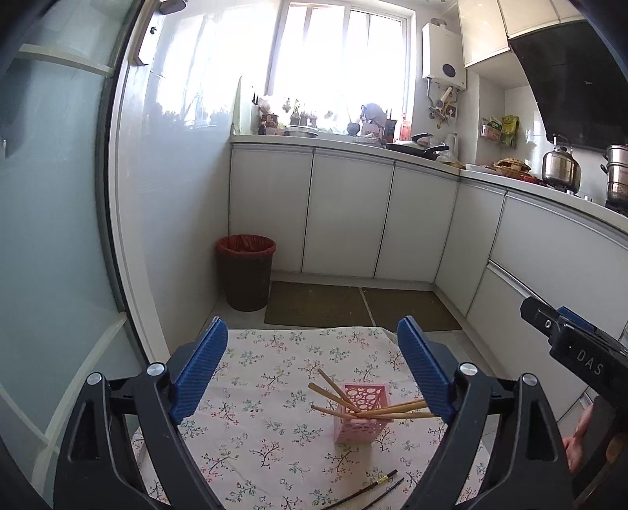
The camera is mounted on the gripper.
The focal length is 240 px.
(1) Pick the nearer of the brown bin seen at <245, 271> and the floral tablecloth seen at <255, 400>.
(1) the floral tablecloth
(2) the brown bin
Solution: (1)
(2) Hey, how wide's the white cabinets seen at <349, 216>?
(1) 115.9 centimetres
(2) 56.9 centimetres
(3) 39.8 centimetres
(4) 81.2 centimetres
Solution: (3)
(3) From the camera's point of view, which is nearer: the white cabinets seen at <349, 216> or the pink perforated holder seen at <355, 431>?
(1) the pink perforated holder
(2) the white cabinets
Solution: (1)
